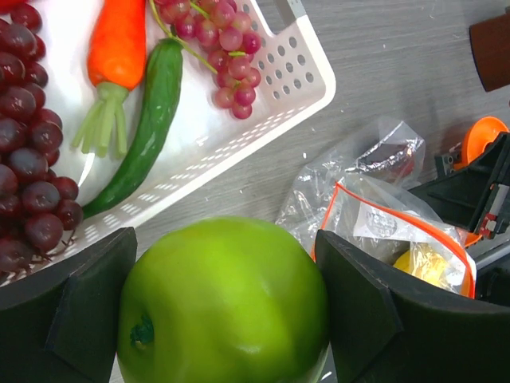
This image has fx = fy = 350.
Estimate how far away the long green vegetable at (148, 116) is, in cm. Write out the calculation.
Actual size: about 14.1 cm
Edge pixels: (109, 208), (180, 45)
Size in the image = sqrt((180 - 109)^2 + (208 - 45)^2) = 178 px
Depth = focal length * actual size / size in the image = 350 * 14.1 / 178 = 27.7 cm
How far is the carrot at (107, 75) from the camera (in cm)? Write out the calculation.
Actual size: about 3.8 cm
Edge pixels: (87, 72), (141, 81)
Size in the image = sqrt((141 - 87)^2 + (81 - 72)^2) = 55 px
Depth = focal length * actual size / size in the image = 350 * 3.8 / 55 = 24.2 cm
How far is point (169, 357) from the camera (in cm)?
9.3
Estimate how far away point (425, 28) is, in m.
0.426
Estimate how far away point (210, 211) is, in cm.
31.4
